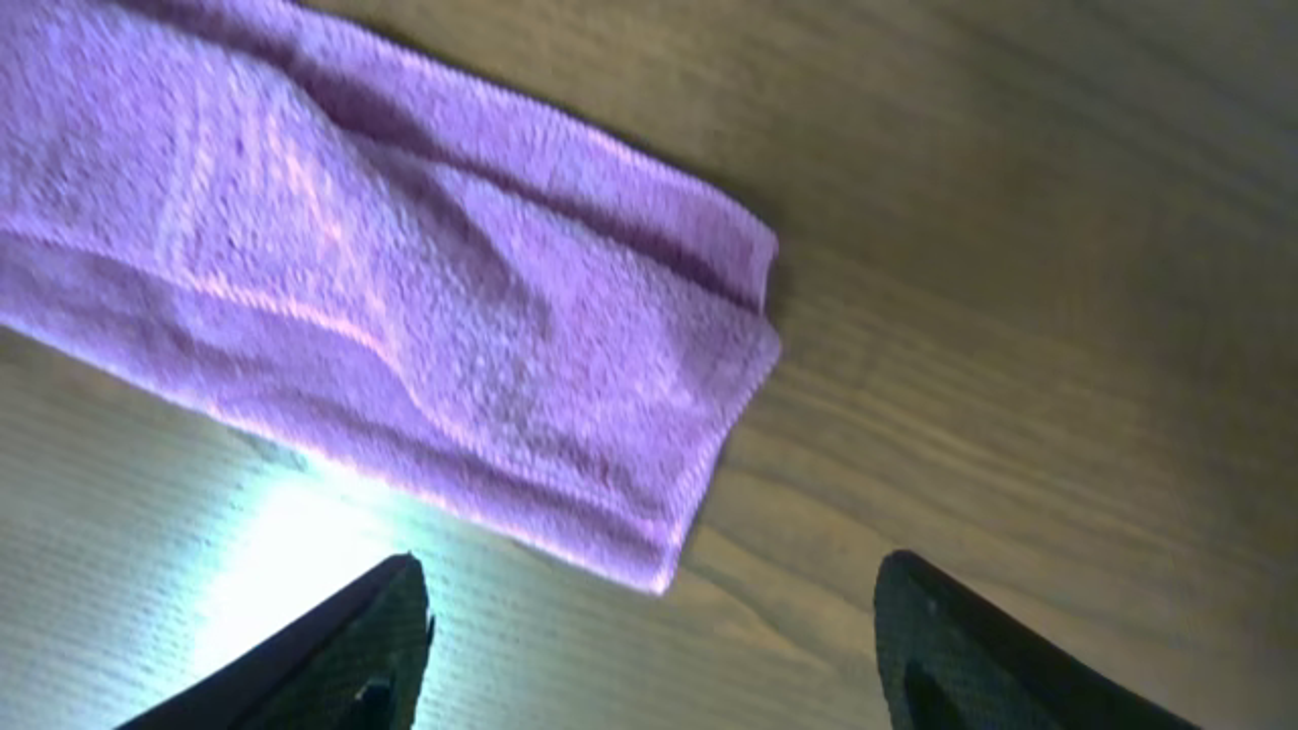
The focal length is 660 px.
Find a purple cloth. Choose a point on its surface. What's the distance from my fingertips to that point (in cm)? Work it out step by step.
Where the fingertips would meet: at (641, 603), depth ~ 9.5 cm
Purple cloth: at (327, 236), depth ~ 18.6 cm
Forward = object depth - fingertip depth = 18.6 - 9.5 = 9.1 cm
Right of the fingertips ~ -8.9 cm
Down from the fingertips ~ -7.0 cm
Straight-line distance = sqrt(forward**2 + right**2 + down**2) = sqrt(9.1**2 + (-8.9)**2 + (-7.0)**2) = 14.5 cm
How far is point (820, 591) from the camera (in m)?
0.215
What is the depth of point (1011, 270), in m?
0.213
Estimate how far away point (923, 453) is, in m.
0.215
